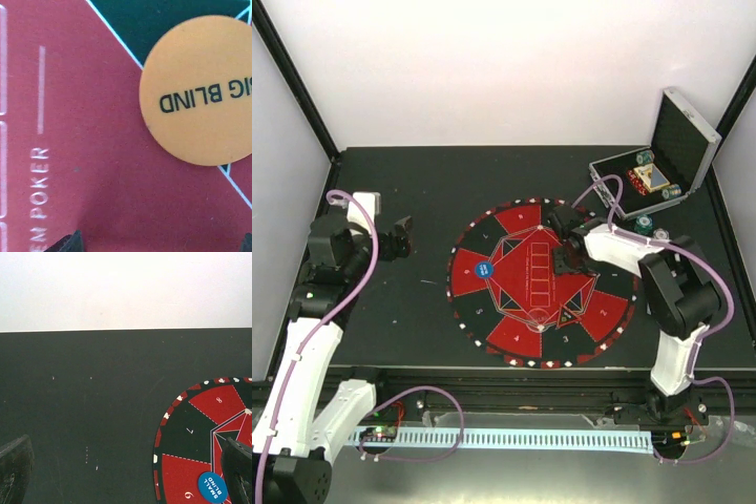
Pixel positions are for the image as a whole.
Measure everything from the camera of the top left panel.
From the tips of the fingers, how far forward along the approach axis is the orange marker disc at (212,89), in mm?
18 millimeters

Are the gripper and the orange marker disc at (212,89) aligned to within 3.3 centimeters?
no

